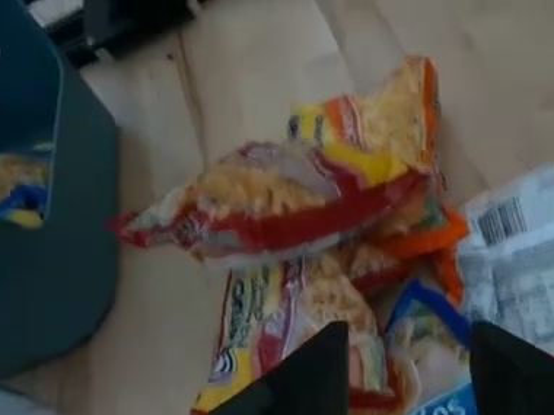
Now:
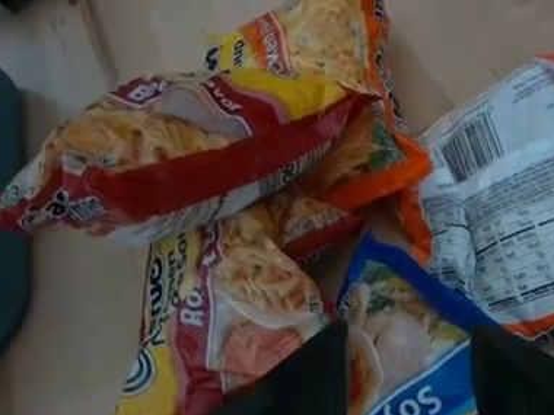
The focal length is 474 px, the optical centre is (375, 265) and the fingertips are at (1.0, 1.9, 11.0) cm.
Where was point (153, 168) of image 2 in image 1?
[279, 217]
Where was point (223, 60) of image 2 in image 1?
[305, 128]
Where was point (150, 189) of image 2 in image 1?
[275, 231]
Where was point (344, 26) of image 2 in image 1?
[408, 116]
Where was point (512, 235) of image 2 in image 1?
[528, 293]
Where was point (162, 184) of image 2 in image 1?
[282, 228]
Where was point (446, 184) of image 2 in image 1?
[479, 246]
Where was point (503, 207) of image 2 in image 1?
[523, 271]
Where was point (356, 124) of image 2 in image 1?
[412, 193]
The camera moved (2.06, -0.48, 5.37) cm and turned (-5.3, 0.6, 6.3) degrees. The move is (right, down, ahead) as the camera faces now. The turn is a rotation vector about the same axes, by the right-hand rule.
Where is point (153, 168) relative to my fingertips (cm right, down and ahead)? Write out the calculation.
Match in image 1: (279, 217)
Lens distortion: small
Corrected for the turn = (279, 217) rotated by (5.3, -0.6, -6.3) degrees = (265, 183)
Parallax in x = 265 - 153 = 112 px
Pixels from centre = 265 - 375 = -110 px
Depth = (focal length * move right - pixels from centre * move ahead) / parallax = (474 * 2.06 - (-110) * 5.37) / 112 = (976.44 - (-590.7)) / 112 = 1567.14 / 112 = 14.0 cm
Right of the camera = (x - centre x) * depth / focal length = (153 - 375) * 14.0 / 474 = -6.6 cm
Down from the camera = (y - centre y) * depth / focal length = (168 - 265) * 14.0 / 474 = -2.9 cm
From the fingertips = (right, down, depth) - fingertips = (-6.6, -2.9, 14.0) - (1.0, 1.9, 11.0) = (-7.6, -4.8, 3.0) cm
Would closing now pinch that exact spot? no
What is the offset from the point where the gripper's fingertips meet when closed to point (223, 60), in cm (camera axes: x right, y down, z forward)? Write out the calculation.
Match in image 1: (305, 128)
Lens distortion: small
Corrected for the turn = (305, 128) rotated by (5.3, -0.6, -6.3) degrees = (280, 88)
Parallax in x = 280 - 223 = 57 px
Pixels from centre = 280 - 375 = -95 px
Depth = (focal length * move right - pixels from centre * move ahead) / parallax = (474 * 2.06 - (-95) * 5.37) / 57 = (976.44 - (-510.15)) / 57 = 1486.59 / 57 = 26.1 cm
Right of the camera = (x - centre x) * depth / focal length = (223 - 375) * 26.1 / 474 = -8.4 cm
Down from the camera = (y - centre y) * depth / focal length = (60 - 265) * 26.1 / 474 = -11.3 cm
From the fingertips = (right, down, depth) - fingertips = (-8.4, -11.3, 26.1) - (1.0, 1.9, 11.0) = (-9.4, -13.2, 15.1) cm
Would closing now pinch that exact spot? no
